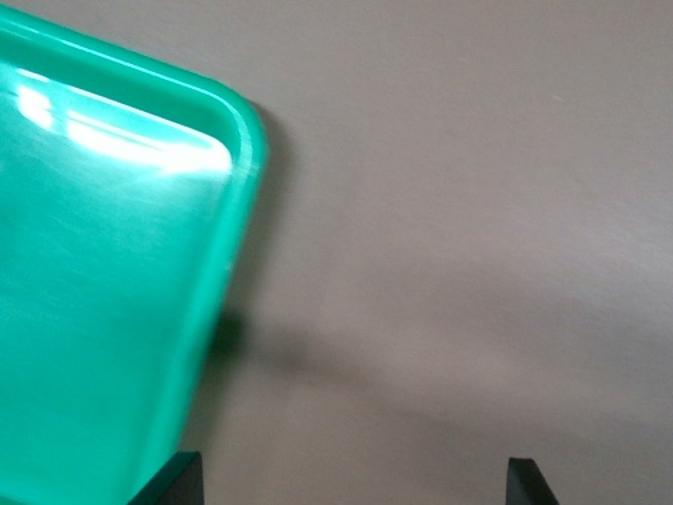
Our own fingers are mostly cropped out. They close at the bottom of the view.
The green tray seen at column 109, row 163 closer than 10 centimeters to the fingertips?
no
